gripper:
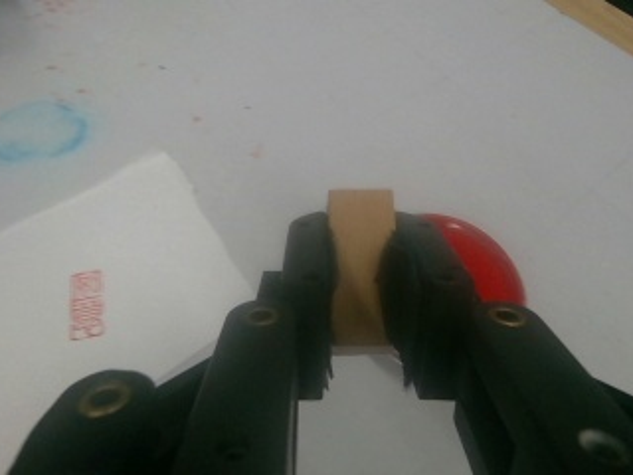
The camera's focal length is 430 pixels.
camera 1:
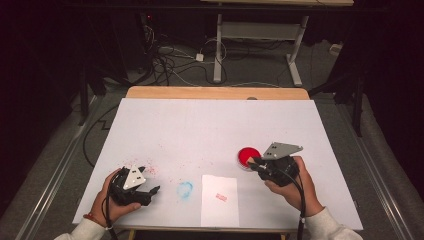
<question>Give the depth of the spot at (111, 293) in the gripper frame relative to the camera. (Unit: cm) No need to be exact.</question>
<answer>20 centimeters</answer>
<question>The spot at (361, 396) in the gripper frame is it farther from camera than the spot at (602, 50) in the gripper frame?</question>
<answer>no</answer>
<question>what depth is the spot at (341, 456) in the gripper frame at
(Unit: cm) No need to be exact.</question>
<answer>17 centimeters</answer>
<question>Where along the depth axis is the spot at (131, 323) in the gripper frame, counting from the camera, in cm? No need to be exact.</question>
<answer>19 centimeters</answer>
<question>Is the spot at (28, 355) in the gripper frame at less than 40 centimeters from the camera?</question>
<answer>yes</answer>
